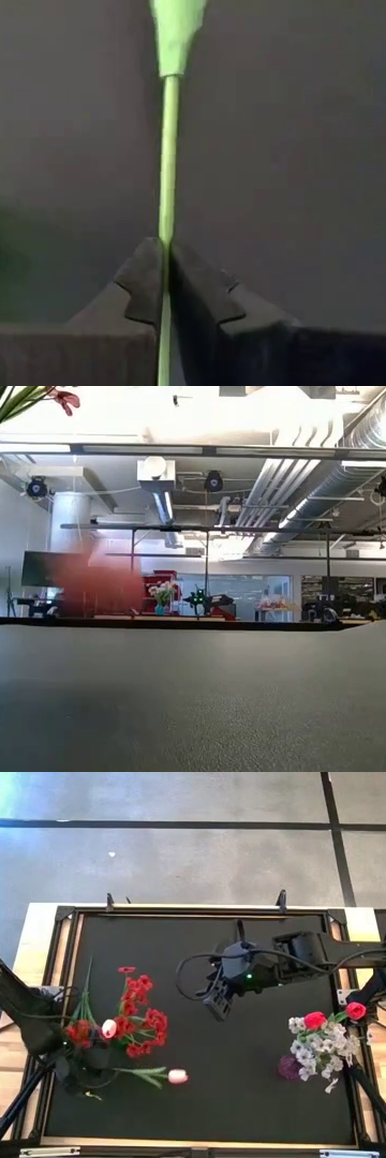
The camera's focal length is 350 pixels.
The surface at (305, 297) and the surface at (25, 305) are 12.1 cm apart.
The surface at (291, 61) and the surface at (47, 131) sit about 12.0 cm from each other.
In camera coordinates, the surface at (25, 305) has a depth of 13.4 cm.
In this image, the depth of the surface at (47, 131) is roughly 14.6 cm.
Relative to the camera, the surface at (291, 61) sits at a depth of 17.6 cm.
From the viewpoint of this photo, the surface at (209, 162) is 16.0 cm away.
